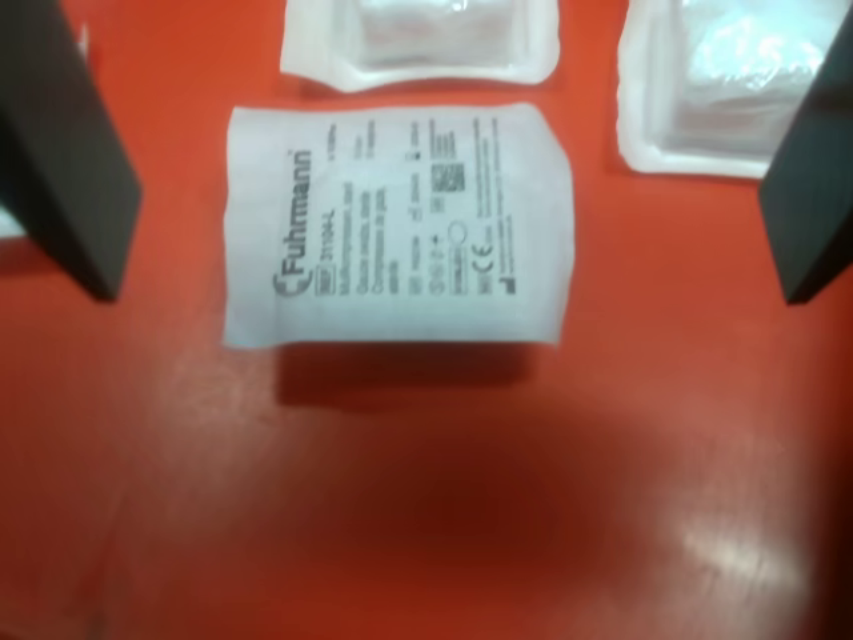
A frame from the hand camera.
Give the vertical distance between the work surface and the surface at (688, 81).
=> 0.023 m
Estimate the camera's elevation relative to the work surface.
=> 0.205 m
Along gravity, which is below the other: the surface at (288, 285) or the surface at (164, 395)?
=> the surface at (164, 395)
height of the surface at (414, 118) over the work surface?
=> 0.028 m
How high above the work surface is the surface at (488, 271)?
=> 0.029 m
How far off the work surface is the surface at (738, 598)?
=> 0.000 m
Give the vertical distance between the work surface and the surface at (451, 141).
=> 0.029 m
